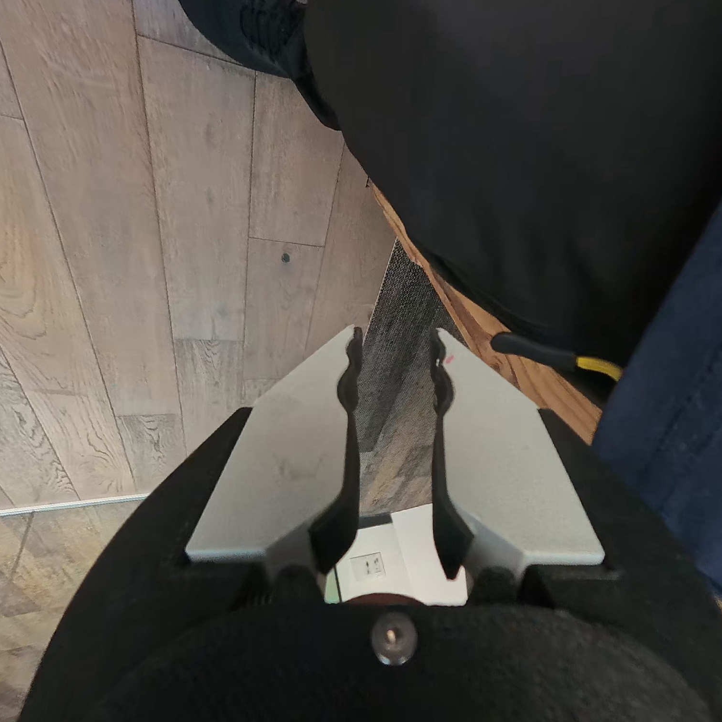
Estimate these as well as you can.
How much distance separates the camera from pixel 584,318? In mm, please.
The camera is 162 millimetres from pixel 584,318.
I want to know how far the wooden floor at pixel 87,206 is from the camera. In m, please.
Somewhere near 0.768 metres.
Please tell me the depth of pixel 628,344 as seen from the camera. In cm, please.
The depth is 14.7 centimetres.
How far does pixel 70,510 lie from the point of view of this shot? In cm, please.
I'd estimate 144.5 centimetres.
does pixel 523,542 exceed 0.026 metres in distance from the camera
Yes.
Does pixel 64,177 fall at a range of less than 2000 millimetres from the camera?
Yes.
